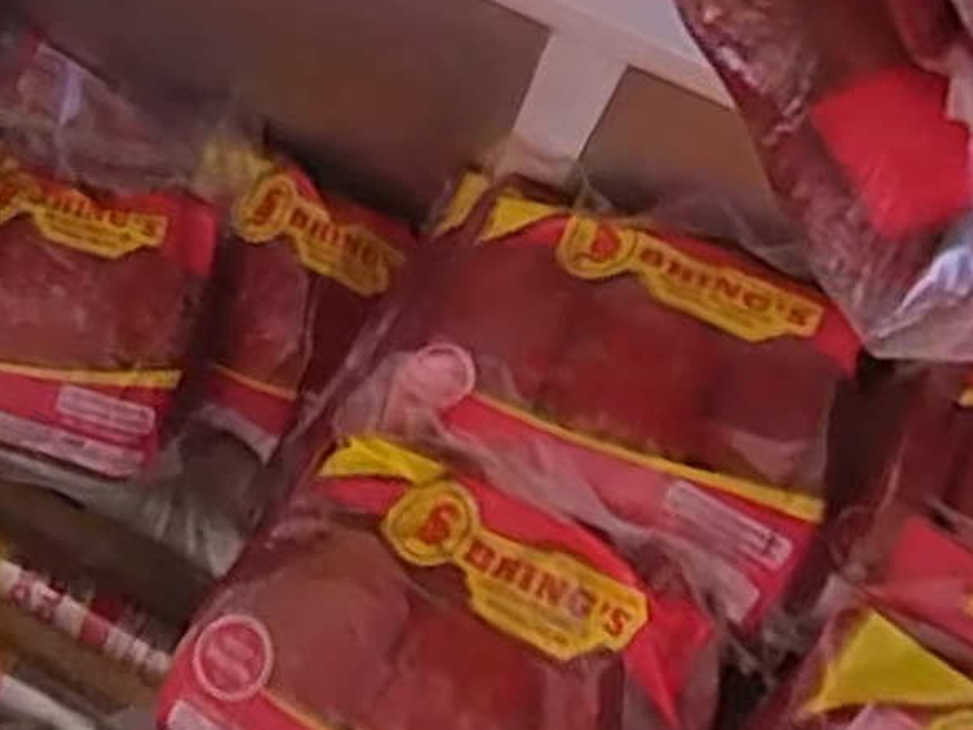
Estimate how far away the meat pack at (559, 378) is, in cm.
39.0
